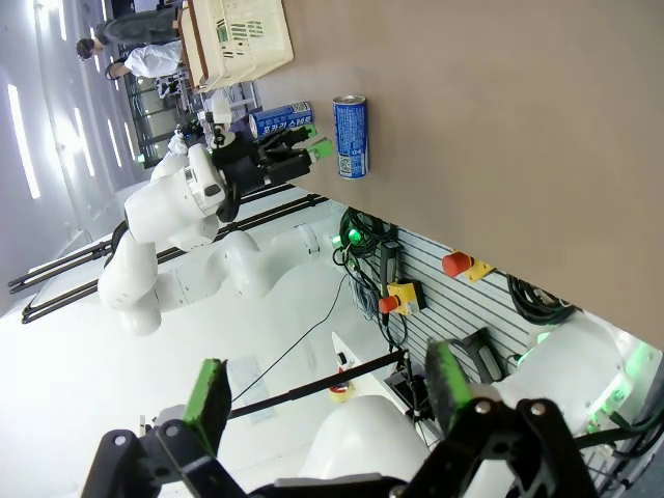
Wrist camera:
Q1. camera to the basket distance pls
Measure in inches.
A1. 27.1 in.

Q2. the can at (x=351, y=125) how wide
Measure in inches.
A2. 2.0 in.

Q3. How long is the can at (x=351, y=125), as best you can tell, in inches?
A3. 5.4 in.

